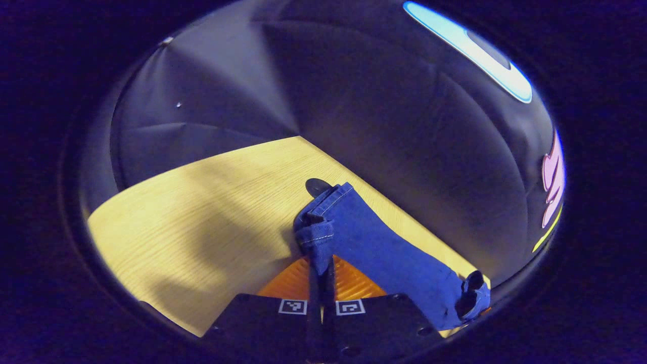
Please report the distance between the lens and the point at (372, 120). (in centimetres) Digits only. -> 22.9
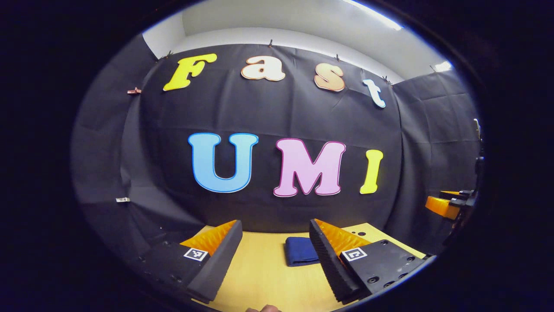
Please report the distance between the lens and the jeans located at (301, 251). (in centimetres) Digits only. -> 49.4
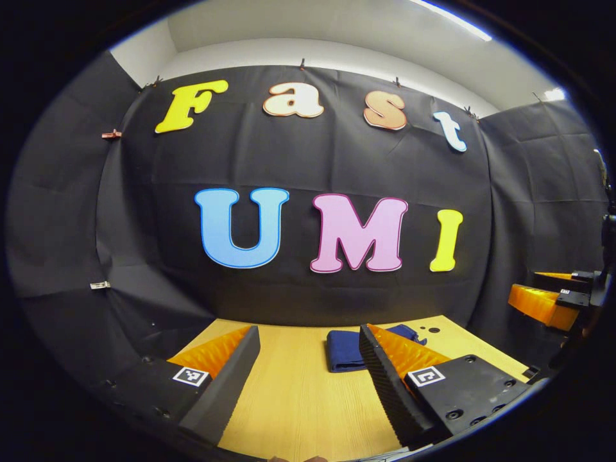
Please report the distance between the lens and the jeans located at (343, 350). (in centimetres) Digits only. -> 56.6
